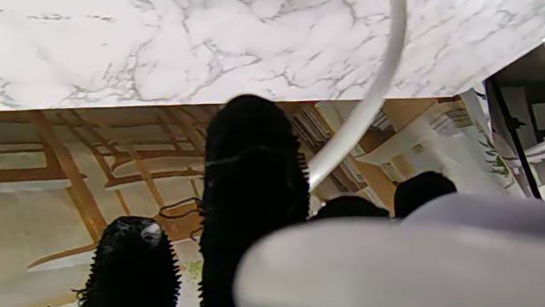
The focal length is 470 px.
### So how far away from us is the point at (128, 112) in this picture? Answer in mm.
889 mm.

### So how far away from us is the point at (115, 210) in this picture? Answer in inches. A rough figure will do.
29 in.

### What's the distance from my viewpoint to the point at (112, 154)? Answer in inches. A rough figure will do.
31 in.

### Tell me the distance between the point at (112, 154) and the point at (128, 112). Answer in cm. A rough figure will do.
12 cm.

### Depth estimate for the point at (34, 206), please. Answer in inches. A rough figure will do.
27 in.

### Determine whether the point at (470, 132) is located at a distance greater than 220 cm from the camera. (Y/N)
N.

